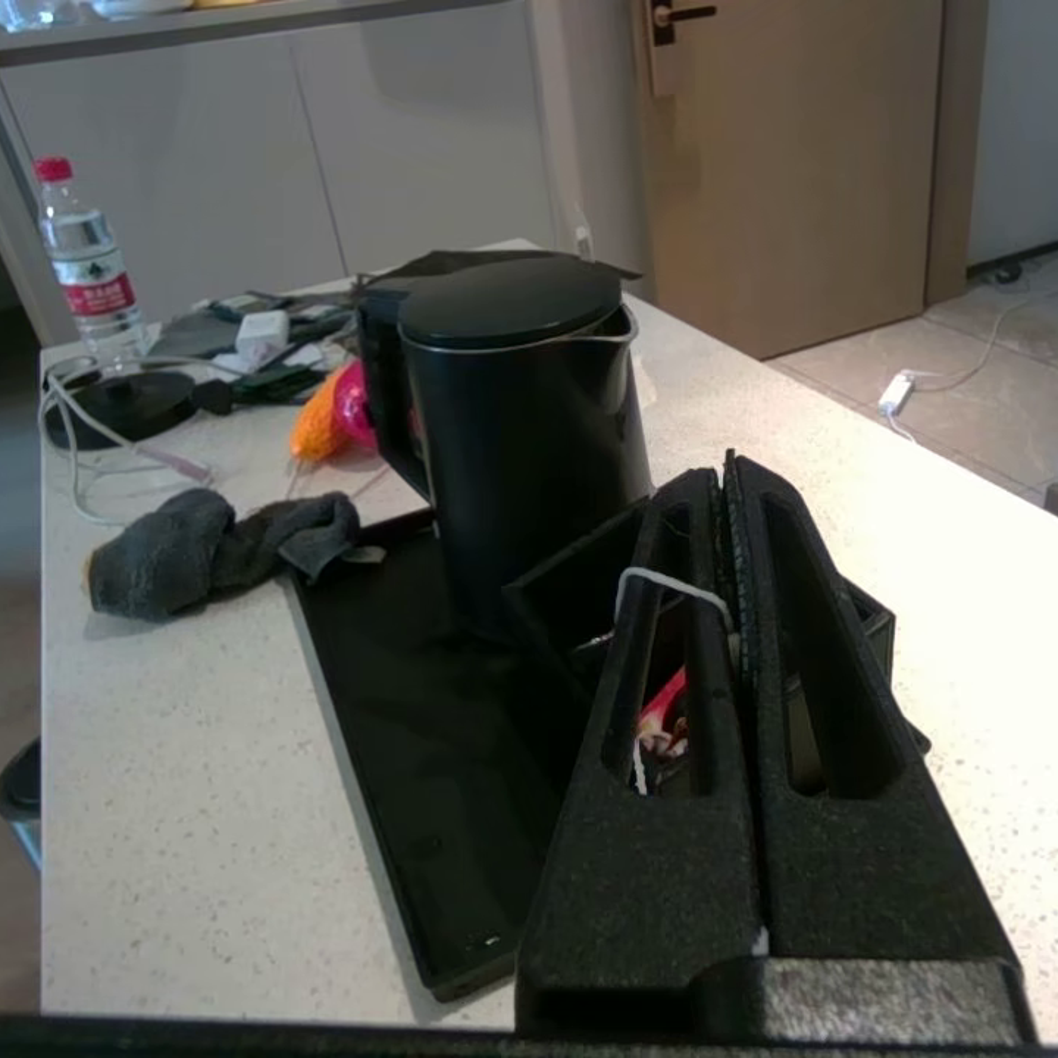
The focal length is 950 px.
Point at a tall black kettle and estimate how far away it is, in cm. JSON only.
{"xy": [495, 340], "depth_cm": 45.1}
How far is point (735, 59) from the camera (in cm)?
229.8
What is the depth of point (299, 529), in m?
0.631
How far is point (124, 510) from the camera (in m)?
0.733
